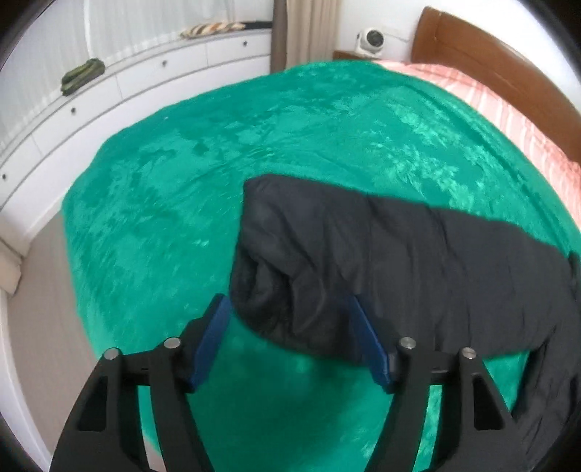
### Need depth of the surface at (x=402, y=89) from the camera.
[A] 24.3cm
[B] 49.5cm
B

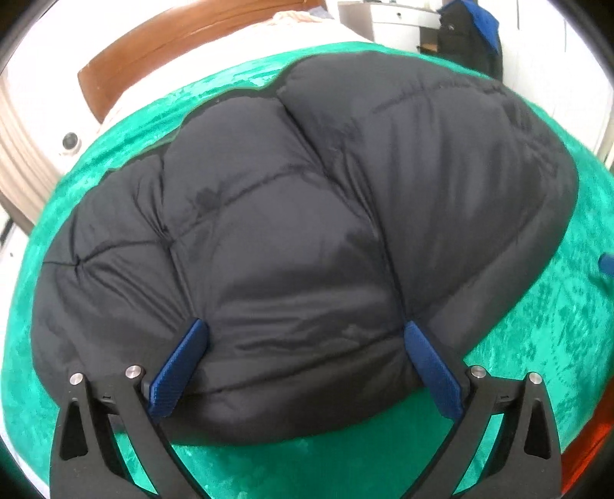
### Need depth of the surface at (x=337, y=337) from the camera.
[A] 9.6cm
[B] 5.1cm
A

